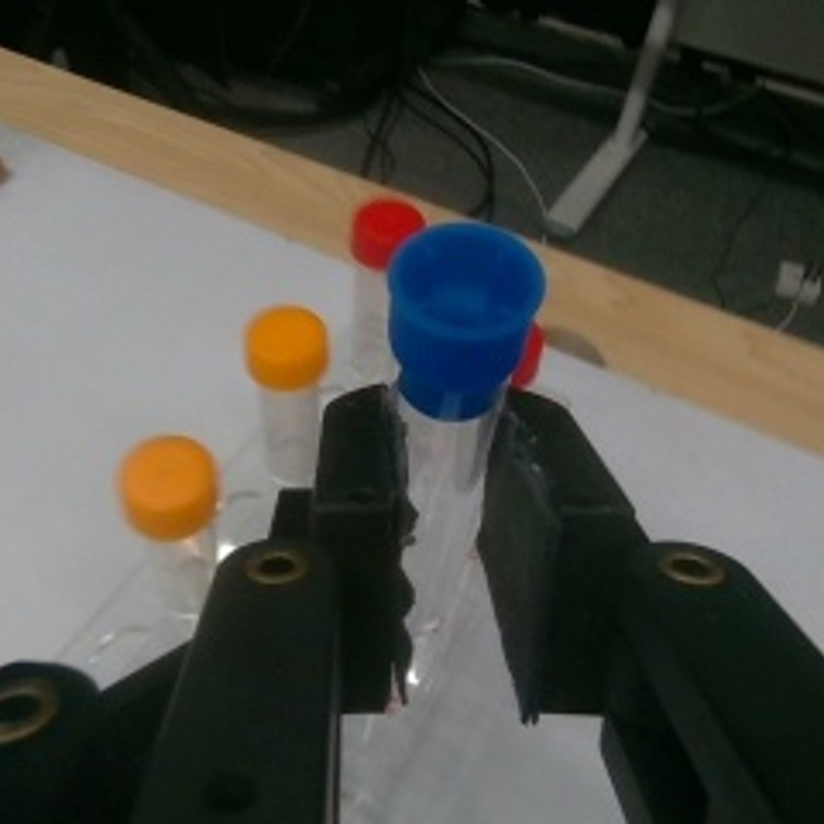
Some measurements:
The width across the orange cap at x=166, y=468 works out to 2.0 centimetres.
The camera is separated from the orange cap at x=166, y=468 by 15.7 centimetres.
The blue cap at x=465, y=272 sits 7.4 centimetres from the camera.
